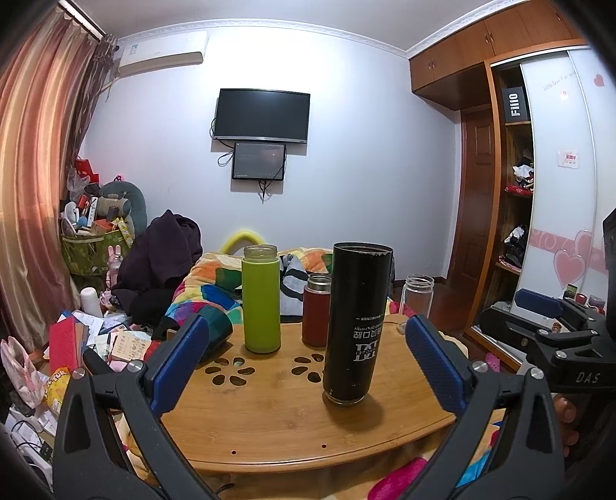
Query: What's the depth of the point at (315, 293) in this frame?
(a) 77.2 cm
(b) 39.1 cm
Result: b
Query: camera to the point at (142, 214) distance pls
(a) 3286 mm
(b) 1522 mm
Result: b
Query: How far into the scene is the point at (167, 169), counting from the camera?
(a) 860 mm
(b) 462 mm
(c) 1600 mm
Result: c
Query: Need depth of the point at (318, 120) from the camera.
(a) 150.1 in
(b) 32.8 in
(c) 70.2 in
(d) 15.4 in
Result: c
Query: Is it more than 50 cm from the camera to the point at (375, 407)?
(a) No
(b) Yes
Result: a
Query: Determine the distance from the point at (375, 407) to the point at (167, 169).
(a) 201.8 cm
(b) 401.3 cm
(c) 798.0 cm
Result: a
